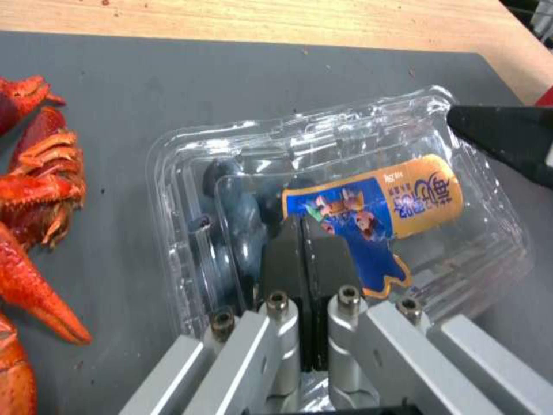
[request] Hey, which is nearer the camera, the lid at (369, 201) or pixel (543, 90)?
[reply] Of the lid at (369, 201) and pixel (543, 90), the camera is closer to the lid at (369, 201).
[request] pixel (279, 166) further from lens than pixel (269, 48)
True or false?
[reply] False
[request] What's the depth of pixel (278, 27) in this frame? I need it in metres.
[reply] The range from the camera to pixel (278, 27) is 0.271m.
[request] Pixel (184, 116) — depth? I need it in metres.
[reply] Looking through the camera, pixel (184, 116) is about 0.184m away.
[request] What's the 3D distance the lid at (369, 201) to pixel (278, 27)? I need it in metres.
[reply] Taking depth into account, the lid at (369, 201) and pixel (278, 27) are 0.173m apart.
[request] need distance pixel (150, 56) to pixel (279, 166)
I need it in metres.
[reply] The straight-line distance between pixel (150, 56) and pixel (279, 166) is 0.113m.
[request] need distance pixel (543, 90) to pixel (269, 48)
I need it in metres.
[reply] Pixel (269, 48) lies at a distance from pixel (543, 90) of about 0.434m.
